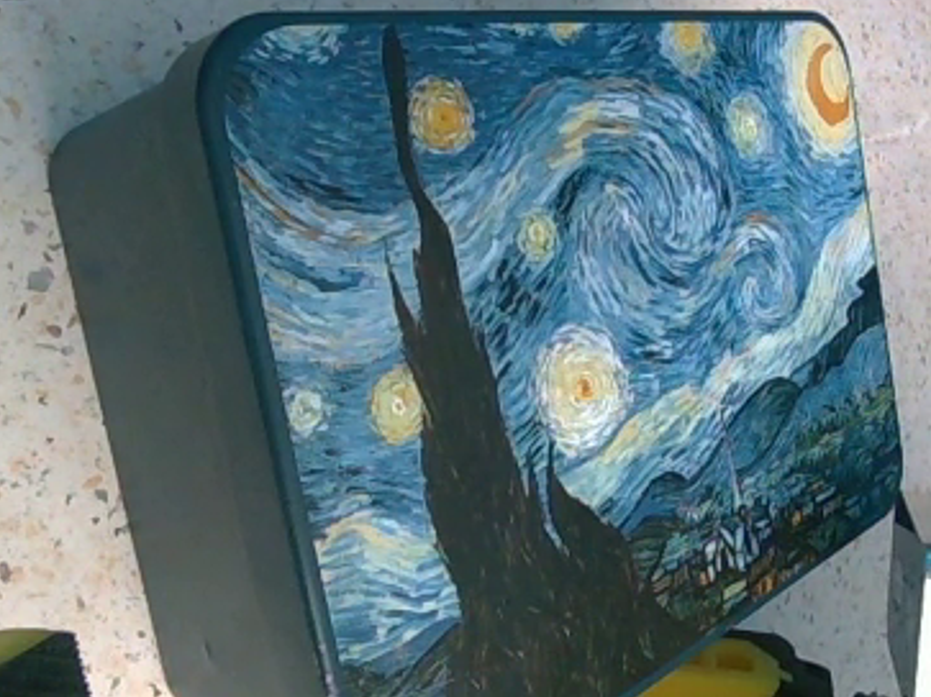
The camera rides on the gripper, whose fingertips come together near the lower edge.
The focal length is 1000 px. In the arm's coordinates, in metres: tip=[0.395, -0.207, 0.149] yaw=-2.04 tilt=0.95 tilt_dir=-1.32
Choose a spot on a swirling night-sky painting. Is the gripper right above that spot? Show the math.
Swirling night-sky painting: pixel (645, 183)
Spot straight below the gripper: (55, 547)
Gap right in the picture ≈ 0.078 m
Gap up in the picture ≈ 0.070 m
Picture right, in the arm's axes = (cos(yaw), sin(yaw)) = (cos(-2.04), sin(-2.04)) = (-0.452, -0.892)
Picture up, in the arm's axes = (-sin(yaw), cos(yaw)) = (0.892, -0.452)
Move = gap right · picture right + gap up · picture up = 0.078 · (-0.452, -0.892) + 0.070 · (0.892, -0.452) = (0.027, -0.101) m
Goal = tip + move = (0.395, -0.207) + (0.027, -0.101) = (0.422, -0.308) m
Length of the move = √(0.027² + (-0.101)²) = 0.105 m
Lined up (within 0.02 m)? 0.105 ≥ 0.02, so no
